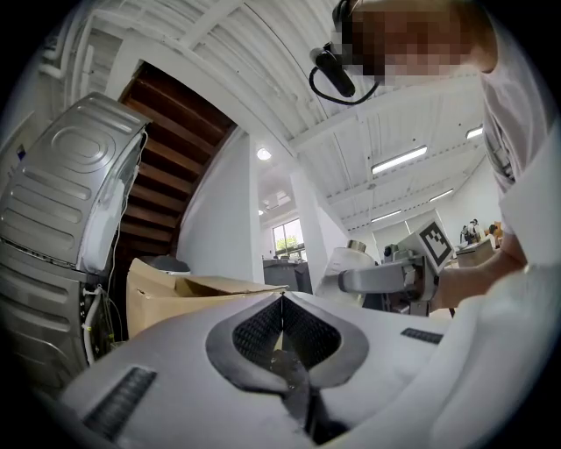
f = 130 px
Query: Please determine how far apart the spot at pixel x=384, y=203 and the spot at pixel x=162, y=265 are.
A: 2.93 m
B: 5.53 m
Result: B
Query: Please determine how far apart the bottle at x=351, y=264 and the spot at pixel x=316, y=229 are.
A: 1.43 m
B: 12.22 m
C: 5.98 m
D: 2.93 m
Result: A
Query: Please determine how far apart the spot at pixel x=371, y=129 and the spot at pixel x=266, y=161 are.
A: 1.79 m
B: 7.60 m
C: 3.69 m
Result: A
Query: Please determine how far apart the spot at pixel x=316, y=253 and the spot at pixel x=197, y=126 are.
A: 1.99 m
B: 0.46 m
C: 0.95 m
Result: A
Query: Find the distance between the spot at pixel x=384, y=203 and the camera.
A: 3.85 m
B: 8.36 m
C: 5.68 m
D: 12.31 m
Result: A
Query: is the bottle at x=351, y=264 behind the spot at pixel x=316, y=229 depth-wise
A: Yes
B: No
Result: B
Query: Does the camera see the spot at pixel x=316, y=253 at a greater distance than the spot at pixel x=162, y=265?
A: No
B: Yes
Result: B
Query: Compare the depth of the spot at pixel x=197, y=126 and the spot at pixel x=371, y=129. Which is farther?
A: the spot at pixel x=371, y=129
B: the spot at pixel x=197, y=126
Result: A
